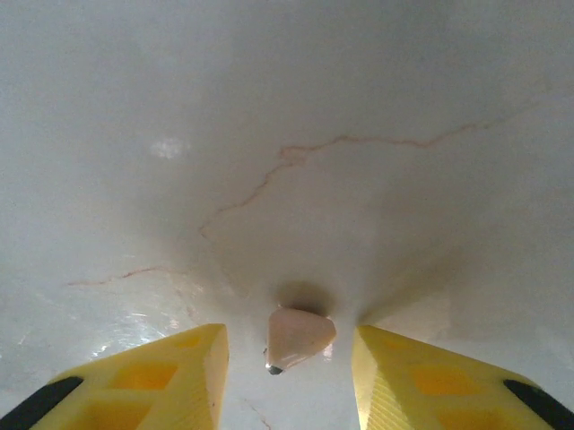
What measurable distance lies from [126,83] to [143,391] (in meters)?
0.051

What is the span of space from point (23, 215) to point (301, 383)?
100 millimetres

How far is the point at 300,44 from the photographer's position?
48mm

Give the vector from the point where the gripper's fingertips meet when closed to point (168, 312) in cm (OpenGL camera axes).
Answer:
(-3.6, 0.5, -1.0)

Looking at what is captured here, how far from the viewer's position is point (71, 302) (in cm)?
10.9

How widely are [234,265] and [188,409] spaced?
1.24 inches

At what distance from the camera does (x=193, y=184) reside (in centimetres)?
6.8

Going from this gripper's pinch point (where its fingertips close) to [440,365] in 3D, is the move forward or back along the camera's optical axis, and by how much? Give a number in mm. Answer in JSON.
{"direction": "back", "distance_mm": 24}

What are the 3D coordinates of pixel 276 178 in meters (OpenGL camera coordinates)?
(-0.002, 0.007, -0.064)

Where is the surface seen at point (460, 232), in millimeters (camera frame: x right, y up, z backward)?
(33, -3, -66)

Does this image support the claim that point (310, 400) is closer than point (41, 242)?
No

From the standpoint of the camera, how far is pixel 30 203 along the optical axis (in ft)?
0.262

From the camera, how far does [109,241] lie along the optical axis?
85 millimetres

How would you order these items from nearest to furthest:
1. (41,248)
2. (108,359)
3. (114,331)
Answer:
(108,359)
(41,248)
(114,331)

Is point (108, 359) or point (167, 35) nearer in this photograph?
point (167, 35)

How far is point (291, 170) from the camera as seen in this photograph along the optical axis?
2.45 inches

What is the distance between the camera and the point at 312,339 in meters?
0.082

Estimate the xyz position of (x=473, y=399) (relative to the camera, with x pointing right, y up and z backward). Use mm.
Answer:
(31, -31, -58)

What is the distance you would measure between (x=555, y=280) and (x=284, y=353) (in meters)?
0.058

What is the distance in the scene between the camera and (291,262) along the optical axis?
79 millimetres

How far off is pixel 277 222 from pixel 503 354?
2.81 inches

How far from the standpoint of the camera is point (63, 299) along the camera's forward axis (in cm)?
10.9

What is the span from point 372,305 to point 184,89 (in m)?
0.063

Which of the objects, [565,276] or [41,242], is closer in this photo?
[565,276]

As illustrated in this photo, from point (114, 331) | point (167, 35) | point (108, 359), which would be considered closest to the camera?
point (167, 35)

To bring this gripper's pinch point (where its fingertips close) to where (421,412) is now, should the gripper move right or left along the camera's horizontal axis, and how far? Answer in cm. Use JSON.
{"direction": "right", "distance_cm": 2.0}

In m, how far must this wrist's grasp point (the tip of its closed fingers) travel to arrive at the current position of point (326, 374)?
0.032
